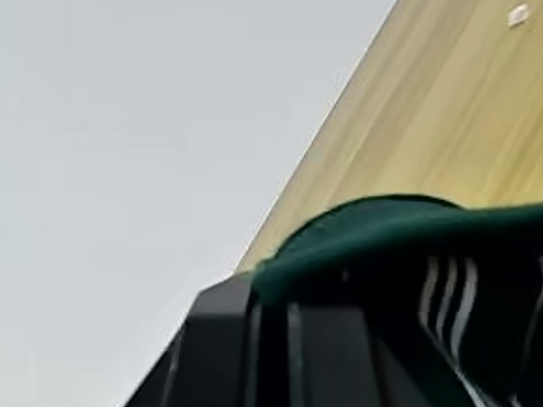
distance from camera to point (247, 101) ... 0.807 meters
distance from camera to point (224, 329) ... 0.074 meters
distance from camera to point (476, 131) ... 0.444 meters
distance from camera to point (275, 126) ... 0.822 meters
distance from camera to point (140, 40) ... 0.756 meters
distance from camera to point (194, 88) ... 0.781 meters
